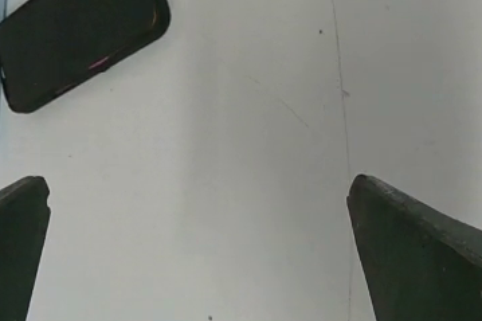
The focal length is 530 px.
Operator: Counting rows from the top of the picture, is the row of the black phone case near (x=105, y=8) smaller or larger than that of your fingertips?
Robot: smaller
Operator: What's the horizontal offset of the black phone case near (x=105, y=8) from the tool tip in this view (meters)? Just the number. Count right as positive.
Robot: -0.06
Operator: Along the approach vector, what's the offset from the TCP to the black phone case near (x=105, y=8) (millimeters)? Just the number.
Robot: 194
